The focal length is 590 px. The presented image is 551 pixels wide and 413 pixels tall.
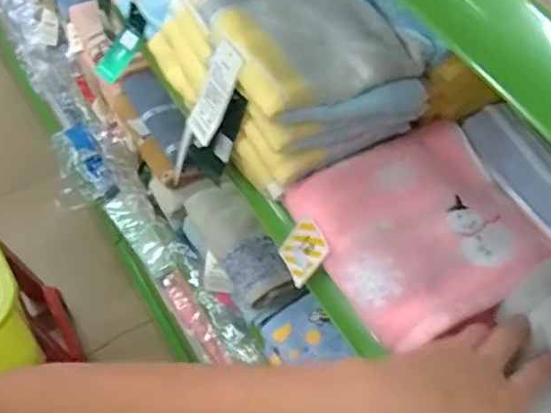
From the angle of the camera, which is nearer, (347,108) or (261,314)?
(347,108)

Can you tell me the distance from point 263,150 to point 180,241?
0.759m

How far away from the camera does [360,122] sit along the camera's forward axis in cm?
51.2

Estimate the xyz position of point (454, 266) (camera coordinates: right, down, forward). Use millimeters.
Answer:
(148, 50, 489)

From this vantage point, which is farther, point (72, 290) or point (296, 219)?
point (72, 290)

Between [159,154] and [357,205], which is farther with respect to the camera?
[159,154]

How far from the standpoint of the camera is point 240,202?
0.823 metres

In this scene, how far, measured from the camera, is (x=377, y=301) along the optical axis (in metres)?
0.455

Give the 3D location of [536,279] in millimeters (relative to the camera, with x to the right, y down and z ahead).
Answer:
(212, 59, 483)

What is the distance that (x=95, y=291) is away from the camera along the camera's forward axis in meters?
1.782

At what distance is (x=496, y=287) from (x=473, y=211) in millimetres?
75

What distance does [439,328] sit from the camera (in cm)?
43.6

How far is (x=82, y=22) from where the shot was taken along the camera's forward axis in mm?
1037

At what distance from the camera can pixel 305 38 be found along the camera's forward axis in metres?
0.509

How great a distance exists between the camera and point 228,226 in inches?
32.10

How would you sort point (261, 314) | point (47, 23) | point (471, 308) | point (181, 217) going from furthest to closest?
point (47, 23)
point (181, 217)
point (261, 314)
point (471, 308)

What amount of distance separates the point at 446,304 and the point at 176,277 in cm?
112.0

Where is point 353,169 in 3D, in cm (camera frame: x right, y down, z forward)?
(6.9, -3.2, 52.7)

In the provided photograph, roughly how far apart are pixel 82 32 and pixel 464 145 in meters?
0.737

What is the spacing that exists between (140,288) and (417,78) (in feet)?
4.477

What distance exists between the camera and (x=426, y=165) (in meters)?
0.547

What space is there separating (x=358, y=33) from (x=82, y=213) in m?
1.375

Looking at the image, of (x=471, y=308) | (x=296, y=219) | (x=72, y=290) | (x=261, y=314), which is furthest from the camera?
(x=72, y=290)
